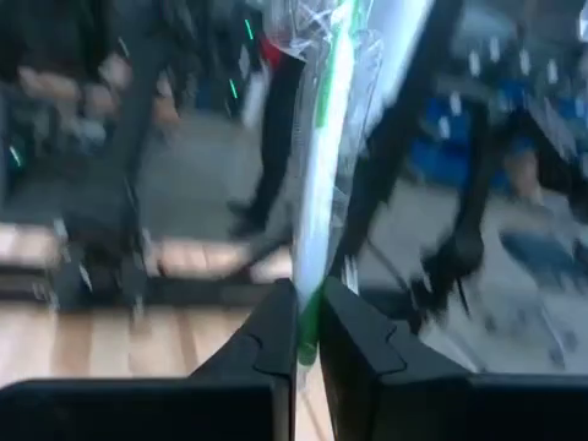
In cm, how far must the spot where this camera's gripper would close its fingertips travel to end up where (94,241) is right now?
47.1

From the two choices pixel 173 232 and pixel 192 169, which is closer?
pixel 173 232

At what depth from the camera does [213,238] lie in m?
2.456

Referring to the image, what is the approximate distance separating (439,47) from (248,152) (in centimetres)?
346.2

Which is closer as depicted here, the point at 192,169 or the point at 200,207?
the point at 200,207

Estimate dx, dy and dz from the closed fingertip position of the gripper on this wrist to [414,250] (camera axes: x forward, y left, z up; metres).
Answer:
(3.188, -0.976, -0.226)

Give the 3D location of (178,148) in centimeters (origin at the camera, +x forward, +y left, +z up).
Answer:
(365.8, 108.7, 66.9)

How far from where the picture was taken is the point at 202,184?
3.115 m

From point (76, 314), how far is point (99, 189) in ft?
0.561

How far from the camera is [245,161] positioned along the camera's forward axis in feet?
12.912

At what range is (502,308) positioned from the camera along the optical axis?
2803 millimetres

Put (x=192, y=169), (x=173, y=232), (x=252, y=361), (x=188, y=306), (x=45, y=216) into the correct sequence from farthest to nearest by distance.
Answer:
(x=192, y=169) → (x=173, y=232) → (x=45, y=216) → (x=188, y=306) → (x=252, y=361)

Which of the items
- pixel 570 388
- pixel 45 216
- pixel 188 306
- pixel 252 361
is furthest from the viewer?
pixel 45 216

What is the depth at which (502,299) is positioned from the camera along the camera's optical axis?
2919 mm

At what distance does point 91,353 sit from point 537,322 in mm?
3032

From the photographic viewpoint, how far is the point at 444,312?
2.642 feet

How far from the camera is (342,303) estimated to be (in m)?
0.088

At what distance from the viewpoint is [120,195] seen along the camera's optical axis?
493 millimetres

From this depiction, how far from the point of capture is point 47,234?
639 millimetres

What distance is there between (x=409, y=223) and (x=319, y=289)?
3.860 m

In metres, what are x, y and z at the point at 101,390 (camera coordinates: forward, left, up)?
(0.033, 0.017, -0.015)

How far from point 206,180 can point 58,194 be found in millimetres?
1306

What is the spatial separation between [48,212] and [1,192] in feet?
0.902

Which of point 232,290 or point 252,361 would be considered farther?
point 232,290

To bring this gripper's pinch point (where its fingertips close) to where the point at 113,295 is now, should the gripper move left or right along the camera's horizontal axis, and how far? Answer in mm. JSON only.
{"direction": "left", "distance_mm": 254}

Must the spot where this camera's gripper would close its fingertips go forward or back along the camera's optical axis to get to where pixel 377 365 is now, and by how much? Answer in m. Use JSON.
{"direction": "back", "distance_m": 0.048}

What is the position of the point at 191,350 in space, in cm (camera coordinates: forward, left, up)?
(51.6, 13.6, -17.3)
